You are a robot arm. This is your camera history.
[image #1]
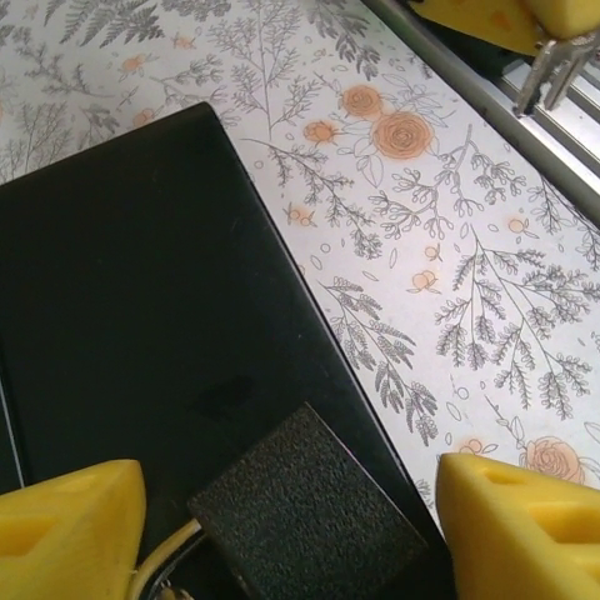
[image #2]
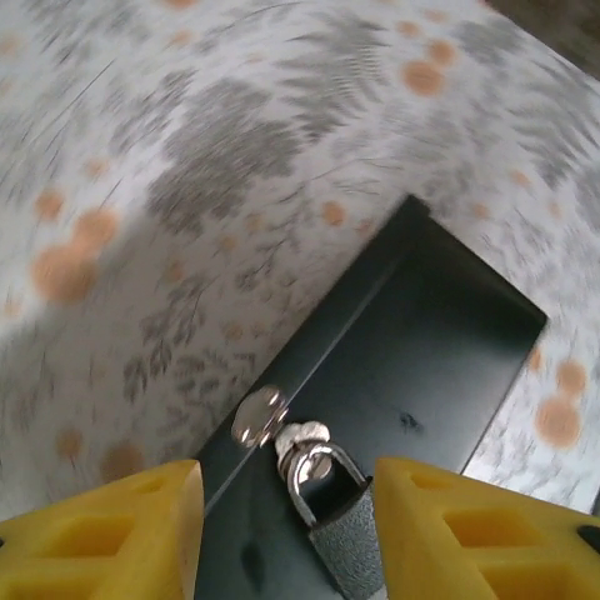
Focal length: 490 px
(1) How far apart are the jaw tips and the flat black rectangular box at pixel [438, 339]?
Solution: Estimated at 124mm.
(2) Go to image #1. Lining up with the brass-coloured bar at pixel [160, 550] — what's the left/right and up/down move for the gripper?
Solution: Just 24mm left and 8mm down.
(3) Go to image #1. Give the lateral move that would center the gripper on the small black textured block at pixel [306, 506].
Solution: Roughly 3mm right for the small black textured block at pixel [306, 506].
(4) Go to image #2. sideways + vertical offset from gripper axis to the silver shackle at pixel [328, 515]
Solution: That's 15mm right and 68mm down.
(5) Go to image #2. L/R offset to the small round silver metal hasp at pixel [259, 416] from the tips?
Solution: Probably 9mm left.
